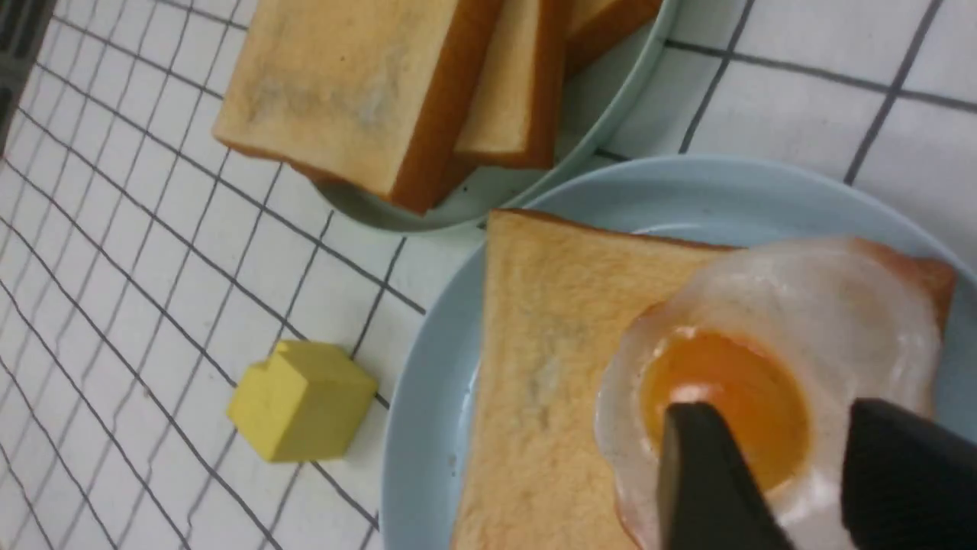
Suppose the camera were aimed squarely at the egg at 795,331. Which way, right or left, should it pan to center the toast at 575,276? Left.
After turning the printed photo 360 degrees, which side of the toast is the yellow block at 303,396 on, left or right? Left.
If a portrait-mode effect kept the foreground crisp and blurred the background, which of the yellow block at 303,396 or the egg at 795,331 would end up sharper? The egg.
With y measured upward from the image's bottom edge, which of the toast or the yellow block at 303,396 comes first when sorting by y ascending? The yellow block.
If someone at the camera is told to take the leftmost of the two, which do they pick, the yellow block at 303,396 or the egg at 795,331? The yellow block.
